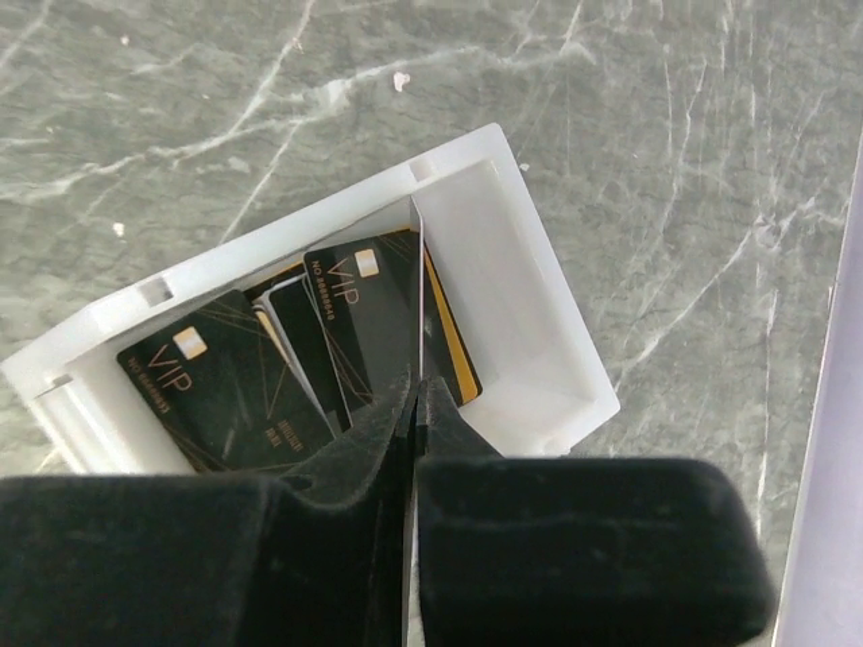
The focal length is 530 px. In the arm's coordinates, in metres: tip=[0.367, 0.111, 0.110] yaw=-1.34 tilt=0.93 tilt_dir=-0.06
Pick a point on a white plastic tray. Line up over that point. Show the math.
White plastic tray: at (546, 396)
Spot straight below the gripper: (363, 356)
Offset right in the image ≈ 0.071 m
Offset up in the image ≈ -0.016 m
Image right, in the arm's axes = (cos(yaw), sin(yaw)) = (cos(-1.34), sin(-1.34)) = (0.229, -0.973)
Image up, in the arm's axes = (-sin(yaw), cos(yaw)) = (0.973, 0.229)
Move = offset right * image right + offset up * image up = 0.071 * (0.229, -0.973) + (-0.016) * (0.973, 0.229) = (0.001, -0.073) m
New position = tip + move = (0.367, 0.111) + (0.001, -0.073) = (0.368, 0.038) m
Length of the move = sqrt(0.001^2 + (-0.073)^2) = 0.073 m
Lined up to begin with (within 0.02 m)? 0.073 >= 0.02, so no
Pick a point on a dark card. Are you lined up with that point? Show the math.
Dark card: at (211, 374)
Spot straight below the gripper: (363, 356)
Offset right in the image ≈ -0.060 m
Offset up in the image ≈ -0.006 m
Image right, in the arm's axes = (cos(yaw), sin(yaw)) = (cos(-1.34), sin(-1.34)) = (0.229, -0.973)
Image up, in the arm's axes = (-sin(yaw), cos(yaw)) = (0.973, 0.229)
Move = offset right * image right + offset up * image up = -0.060 * (0.229, -0.973) + (-0.006) * (0.973, 0.229) = (-0.020, 0.057) m
New position = tip + move = (0.367, 0.111) + (-0.020, 0.057) = (0.347, 0.168) m
Length of the move = sqrt((-0.020)^2 + 0.057^2) = 0.060 m
Lined up (within 0.02 m)? 0.060 >= 0.02, so no
